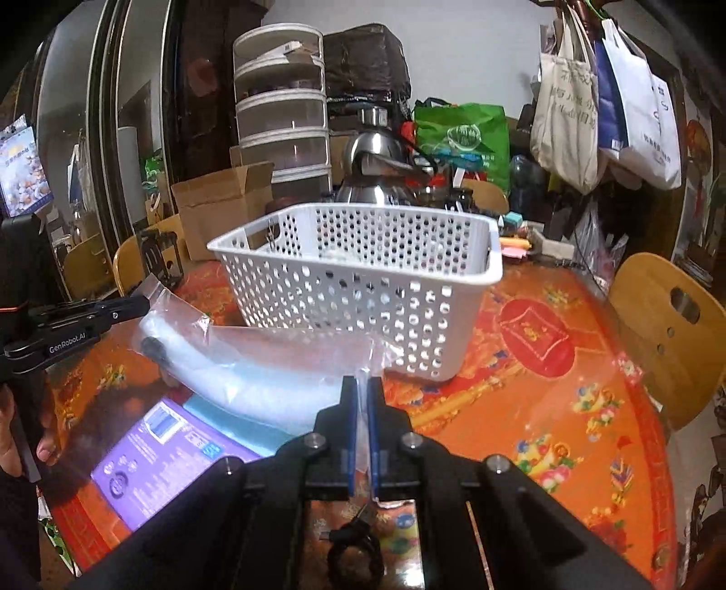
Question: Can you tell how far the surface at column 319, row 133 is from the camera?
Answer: Roughly 57.4 centimetres

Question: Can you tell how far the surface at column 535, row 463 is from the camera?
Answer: Roughly 17.3 centimetres

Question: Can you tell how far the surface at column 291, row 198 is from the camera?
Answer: Roughly 57.9 centimetres

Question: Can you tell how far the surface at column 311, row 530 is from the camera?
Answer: Roughly 14.9 centimetres

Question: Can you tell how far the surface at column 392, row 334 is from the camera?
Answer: Roughly 23.3 centimetres

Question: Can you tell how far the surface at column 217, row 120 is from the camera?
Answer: Roughly 95.2 centimetres

